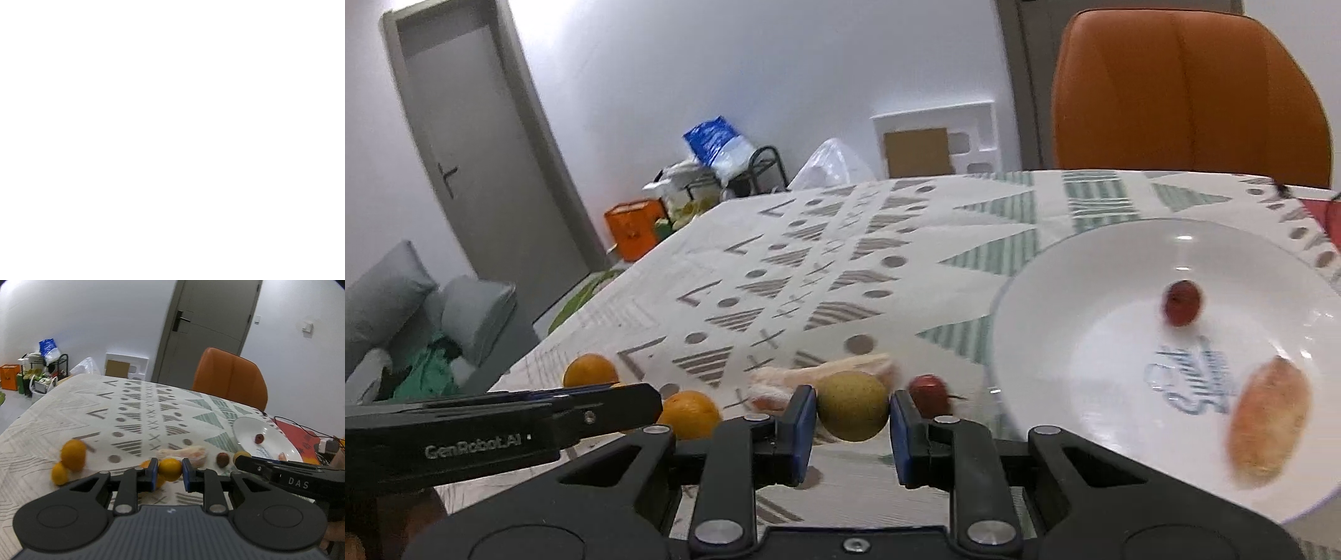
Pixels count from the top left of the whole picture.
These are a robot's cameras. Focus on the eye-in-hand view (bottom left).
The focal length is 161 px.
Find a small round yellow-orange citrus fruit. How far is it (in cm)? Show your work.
Location: (170, 470)
Opposite edges: (169, 457), (169, 481)
Size in pixels = 481 - 457 = 24 px
Actual size ≈ 2.0 cm
Depth = focal length · actual size / size in pixels = 161 · 2.0 / 24 = 13.4 cm
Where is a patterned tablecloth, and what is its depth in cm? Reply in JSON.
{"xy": [138, 418], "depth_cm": 32.2}
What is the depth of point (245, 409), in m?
0.530
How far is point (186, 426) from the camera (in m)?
0.335
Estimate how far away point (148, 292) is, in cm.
116.7
